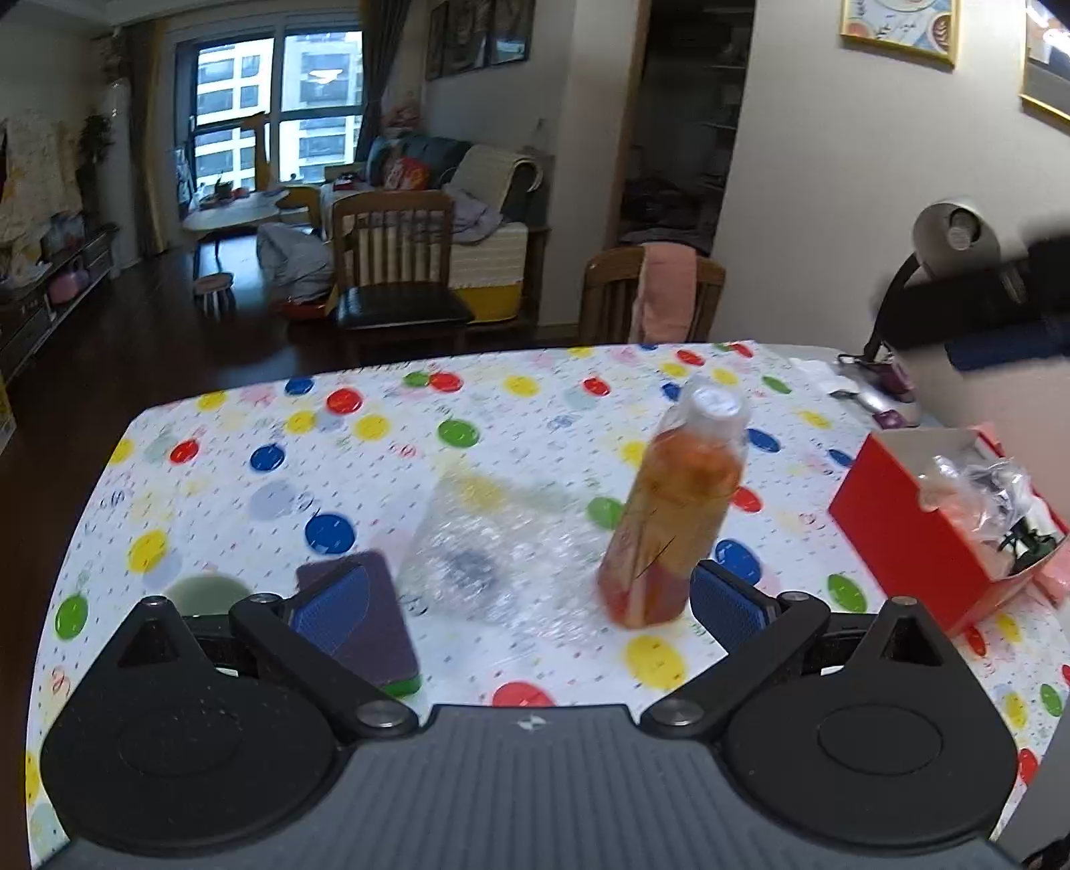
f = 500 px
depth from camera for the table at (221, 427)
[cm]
48.2
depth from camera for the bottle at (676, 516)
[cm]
28.7
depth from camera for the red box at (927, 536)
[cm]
33.9
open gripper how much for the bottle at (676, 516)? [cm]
6.2
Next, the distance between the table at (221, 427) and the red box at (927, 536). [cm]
71.9
